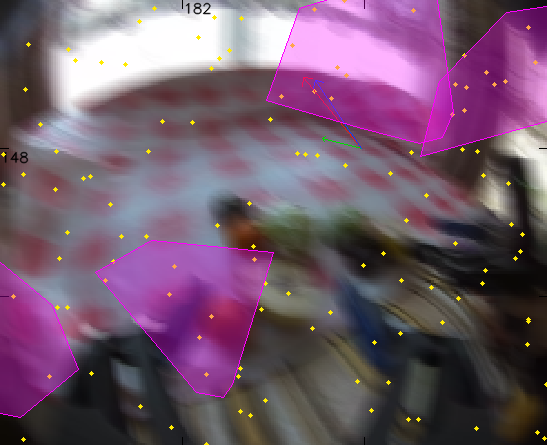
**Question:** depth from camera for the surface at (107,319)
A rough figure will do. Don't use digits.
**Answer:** One hundred forty-one millimetres.

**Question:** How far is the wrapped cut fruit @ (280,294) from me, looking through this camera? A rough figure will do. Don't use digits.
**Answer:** One hundred forty-three millimetres.

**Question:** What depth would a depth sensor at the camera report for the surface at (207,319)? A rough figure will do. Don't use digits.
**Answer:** One hundred thirty-one millimetres.

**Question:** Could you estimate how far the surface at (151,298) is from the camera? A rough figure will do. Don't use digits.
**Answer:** One hundred sixty-six millimetres.

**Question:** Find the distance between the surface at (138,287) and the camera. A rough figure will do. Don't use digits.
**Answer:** One hundred seventy-two millimetres.

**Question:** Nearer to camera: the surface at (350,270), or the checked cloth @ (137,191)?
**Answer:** The surface at (350,270).

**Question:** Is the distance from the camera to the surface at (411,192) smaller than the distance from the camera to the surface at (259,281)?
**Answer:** No.

